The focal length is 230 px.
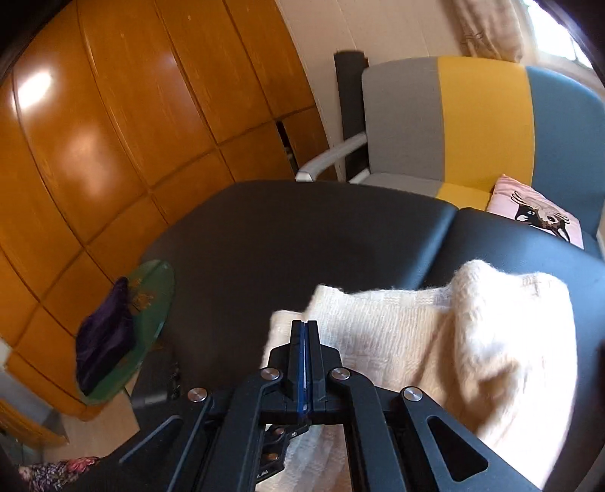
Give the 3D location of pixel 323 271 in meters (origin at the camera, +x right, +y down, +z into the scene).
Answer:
(0.034, 0.009, 0.349)

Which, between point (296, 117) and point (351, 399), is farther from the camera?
point (296, 117)

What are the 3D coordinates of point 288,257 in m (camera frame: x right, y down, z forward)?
(-0.021, -0.013, 0.400)

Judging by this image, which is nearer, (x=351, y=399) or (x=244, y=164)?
(x=351, y=399)

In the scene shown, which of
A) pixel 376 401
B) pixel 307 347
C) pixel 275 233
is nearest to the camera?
pixel 376 401

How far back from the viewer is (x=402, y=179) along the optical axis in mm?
807

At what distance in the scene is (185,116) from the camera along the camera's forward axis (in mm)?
797

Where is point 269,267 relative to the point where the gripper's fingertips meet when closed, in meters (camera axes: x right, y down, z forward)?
(-0.055, -0.032, 0.268)

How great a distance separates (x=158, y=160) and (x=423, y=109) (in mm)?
1057

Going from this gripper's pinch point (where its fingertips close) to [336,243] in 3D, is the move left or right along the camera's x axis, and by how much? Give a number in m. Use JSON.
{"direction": "right", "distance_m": 0.058}

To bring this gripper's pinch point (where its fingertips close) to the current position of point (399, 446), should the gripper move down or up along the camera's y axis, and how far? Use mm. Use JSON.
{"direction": "down", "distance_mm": 20}

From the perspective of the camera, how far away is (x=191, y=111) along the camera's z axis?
0.804 metres

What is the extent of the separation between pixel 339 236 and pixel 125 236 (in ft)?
3.096

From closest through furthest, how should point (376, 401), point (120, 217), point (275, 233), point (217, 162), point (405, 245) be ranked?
point (376, 401), point (405, 245), point (275, 233), point (120, 217), point (217, 162)

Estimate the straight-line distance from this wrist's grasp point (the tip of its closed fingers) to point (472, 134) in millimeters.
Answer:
767

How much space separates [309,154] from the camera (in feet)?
4.415

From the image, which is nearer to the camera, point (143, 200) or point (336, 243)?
point (336, 243)

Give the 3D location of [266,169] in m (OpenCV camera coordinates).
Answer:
(-0.188, -0.523, 1.197)

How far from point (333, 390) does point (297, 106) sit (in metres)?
1.454

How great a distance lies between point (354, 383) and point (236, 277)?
1.193 ft

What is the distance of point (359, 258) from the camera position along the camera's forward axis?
344mm

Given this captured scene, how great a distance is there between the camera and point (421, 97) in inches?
21.72

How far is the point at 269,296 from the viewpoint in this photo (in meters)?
0.347

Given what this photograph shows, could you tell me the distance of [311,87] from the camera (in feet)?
3.707

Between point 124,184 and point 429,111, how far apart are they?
1194mm

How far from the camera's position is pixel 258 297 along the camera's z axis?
1.153ft

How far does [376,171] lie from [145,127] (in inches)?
40.03
